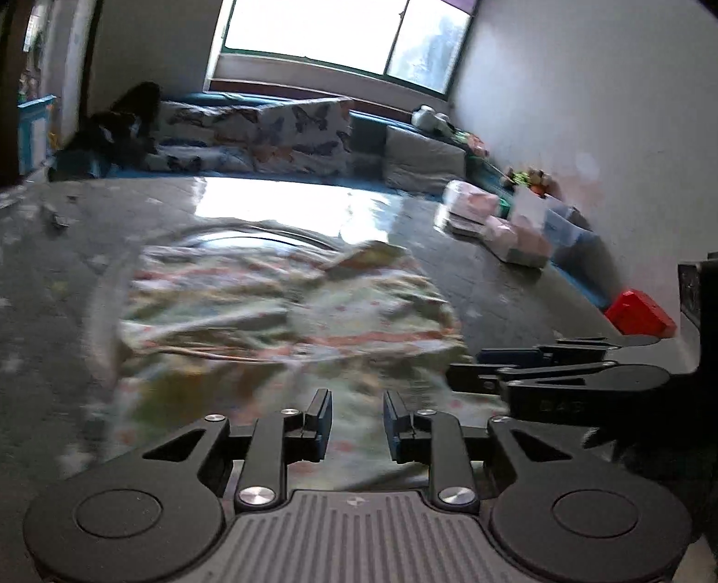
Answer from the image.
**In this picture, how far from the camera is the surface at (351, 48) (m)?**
2.38 m

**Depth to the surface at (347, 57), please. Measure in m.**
2.42 m

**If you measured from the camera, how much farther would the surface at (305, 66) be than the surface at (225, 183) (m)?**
1.68 m

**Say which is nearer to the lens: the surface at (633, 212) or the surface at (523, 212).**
The surface at (523, 212)

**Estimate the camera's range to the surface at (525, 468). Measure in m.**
0.06 m

